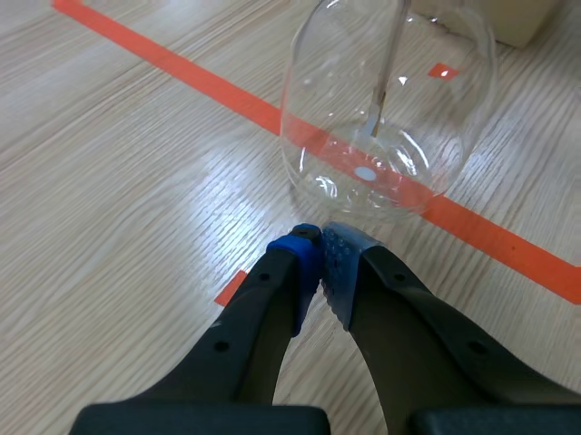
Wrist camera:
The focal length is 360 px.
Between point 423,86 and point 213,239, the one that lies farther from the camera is point 423,86.
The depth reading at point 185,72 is 26.1 centimetres.
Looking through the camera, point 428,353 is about 8.5 centimetres away.
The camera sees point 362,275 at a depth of 11.9 centimetres.
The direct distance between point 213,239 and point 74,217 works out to 8.2 centimetres.
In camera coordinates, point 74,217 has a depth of 19.6 centimetres.
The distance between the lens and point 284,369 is 15.1 centimetres.
